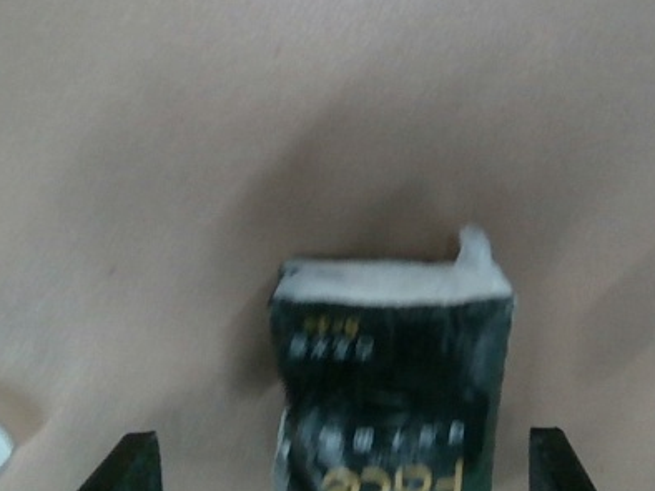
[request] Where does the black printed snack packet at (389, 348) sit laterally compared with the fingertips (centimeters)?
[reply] 1.1 cm right.
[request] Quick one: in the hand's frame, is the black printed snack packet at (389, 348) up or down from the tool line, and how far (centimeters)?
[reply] 3.2 cm up.
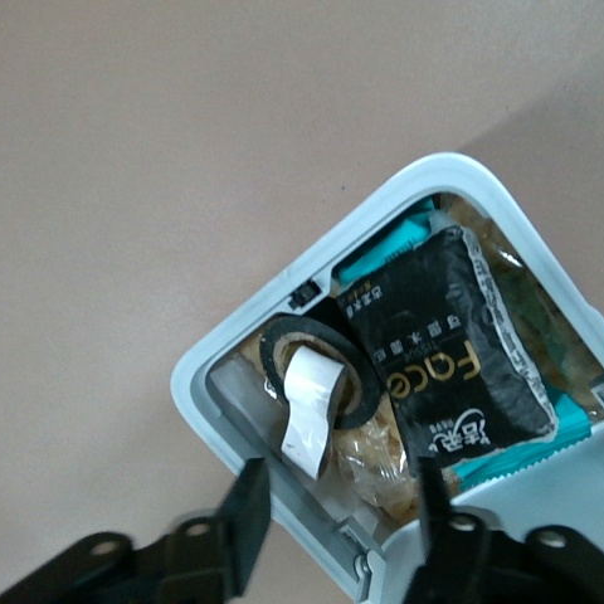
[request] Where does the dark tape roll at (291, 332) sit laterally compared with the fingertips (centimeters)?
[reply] 2.1 cm left.
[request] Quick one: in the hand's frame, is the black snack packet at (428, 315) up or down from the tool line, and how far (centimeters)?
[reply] 5.4 cm up.
